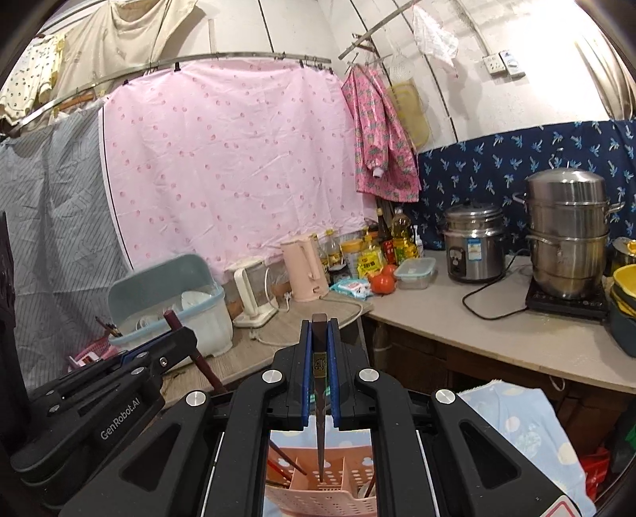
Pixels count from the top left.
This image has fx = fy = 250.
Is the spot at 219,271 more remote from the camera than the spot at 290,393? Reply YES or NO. YES
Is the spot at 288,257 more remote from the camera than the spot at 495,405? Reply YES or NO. YES
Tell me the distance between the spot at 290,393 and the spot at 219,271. about 88.8 cm
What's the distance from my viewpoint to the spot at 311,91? about 103.1 cm
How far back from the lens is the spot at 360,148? about 105.2 cm
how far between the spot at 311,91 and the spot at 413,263 about 98.6 cm
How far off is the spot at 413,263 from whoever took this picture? about 93.5 cm
